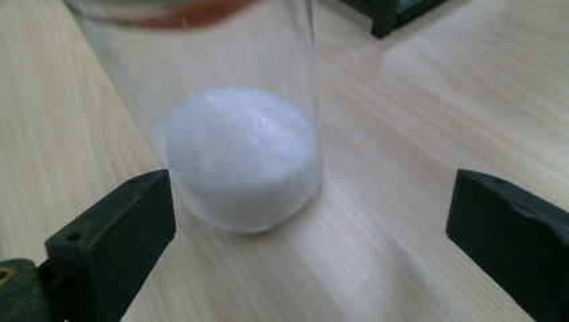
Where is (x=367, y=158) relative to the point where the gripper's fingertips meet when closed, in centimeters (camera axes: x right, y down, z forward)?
(4.6, -1.0, 7.8)

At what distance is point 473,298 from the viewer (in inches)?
5.68

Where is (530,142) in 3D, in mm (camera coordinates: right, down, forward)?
(161, -12, 188)

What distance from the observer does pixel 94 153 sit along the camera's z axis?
208 mm

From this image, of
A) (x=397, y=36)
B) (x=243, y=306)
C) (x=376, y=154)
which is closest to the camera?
(x=243, y=306)

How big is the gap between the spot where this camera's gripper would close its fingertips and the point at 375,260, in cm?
7.4

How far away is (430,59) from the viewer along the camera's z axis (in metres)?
0.240

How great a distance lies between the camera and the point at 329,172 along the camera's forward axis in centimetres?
18.7

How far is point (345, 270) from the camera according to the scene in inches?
6.04

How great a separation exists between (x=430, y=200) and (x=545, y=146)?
8.9 centimetres

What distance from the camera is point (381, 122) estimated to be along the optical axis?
206 mm

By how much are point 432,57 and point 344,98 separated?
0.297 feet

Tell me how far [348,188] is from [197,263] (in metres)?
0.098

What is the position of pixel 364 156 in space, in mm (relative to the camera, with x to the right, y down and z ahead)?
(53, -4, 192)

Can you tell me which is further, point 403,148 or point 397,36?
point 397,36

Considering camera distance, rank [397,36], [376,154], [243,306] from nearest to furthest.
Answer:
[243,306], [376,154], [397,36]

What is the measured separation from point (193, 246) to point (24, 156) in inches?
6.01

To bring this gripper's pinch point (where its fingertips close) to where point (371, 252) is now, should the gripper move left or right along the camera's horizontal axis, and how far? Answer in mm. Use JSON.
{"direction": "right", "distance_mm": 39}

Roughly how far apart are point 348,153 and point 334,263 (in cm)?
7.3

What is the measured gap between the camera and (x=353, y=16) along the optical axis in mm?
282

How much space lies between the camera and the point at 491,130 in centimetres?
19.6

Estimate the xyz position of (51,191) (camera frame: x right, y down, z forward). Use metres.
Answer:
(-0.155, 0.020, 0.193)

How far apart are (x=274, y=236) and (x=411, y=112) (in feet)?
0.434

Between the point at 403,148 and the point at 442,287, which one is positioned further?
the point at 403,148

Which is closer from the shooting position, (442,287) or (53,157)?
(442,287)

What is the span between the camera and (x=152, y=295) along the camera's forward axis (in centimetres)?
15.3

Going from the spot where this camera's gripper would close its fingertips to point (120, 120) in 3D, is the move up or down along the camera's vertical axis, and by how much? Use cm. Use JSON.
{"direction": "up", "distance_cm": 4.1}
